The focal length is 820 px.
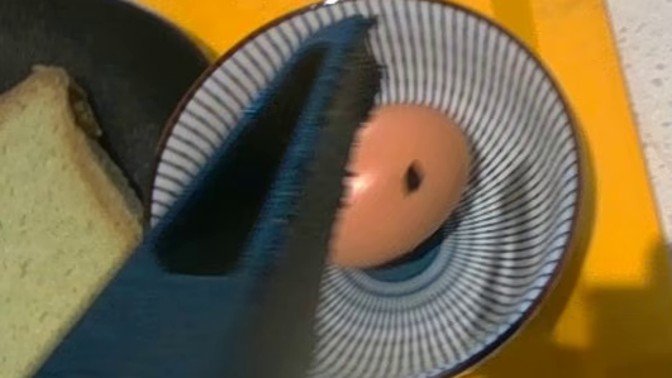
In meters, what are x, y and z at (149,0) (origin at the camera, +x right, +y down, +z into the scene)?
(-0.072, -0.075, 0.342)

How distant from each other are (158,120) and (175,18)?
0.188 feet

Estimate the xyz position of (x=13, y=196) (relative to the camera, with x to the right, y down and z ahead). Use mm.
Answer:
(-100, 1, 293)

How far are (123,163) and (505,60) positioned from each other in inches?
5.39

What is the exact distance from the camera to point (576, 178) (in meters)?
0.208

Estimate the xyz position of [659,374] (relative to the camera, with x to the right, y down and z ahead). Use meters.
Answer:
(0.088, 0.052, 0.219)

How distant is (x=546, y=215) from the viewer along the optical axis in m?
0.228

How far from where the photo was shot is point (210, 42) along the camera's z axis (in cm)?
32.9

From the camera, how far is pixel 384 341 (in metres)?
0.226

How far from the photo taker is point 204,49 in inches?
12.72

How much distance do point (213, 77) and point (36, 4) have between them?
0.387 feet

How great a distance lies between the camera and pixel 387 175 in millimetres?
227

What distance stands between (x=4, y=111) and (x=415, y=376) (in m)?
0.179

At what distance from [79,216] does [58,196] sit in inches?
0.45

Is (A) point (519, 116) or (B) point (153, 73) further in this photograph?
(B) point (153, 73)

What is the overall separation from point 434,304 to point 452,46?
0.248 ft

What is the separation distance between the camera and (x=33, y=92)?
1.005 feet

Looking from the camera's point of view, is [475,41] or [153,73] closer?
[475,41]

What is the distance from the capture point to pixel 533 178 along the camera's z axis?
0.239 metres

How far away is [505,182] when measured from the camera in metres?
0.251

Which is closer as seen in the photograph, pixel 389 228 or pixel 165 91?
pixel 389 228
